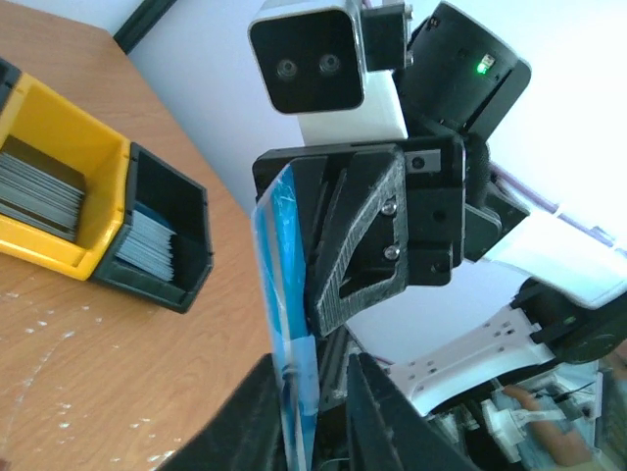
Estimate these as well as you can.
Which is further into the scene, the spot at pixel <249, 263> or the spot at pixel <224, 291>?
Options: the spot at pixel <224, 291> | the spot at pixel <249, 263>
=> the spot at pixel <249, 263>
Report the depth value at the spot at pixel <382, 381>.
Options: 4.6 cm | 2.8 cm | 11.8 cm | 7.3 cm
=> 7.3 cm
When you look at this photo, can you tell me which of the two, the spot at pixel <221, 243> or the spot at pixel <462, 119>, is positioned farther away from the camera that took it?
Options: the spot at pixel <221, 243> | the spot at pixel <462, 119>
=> the spot at pixel <221, 243>
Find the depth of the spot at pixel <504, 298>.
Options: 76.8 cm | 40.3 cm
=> 76.8 cm
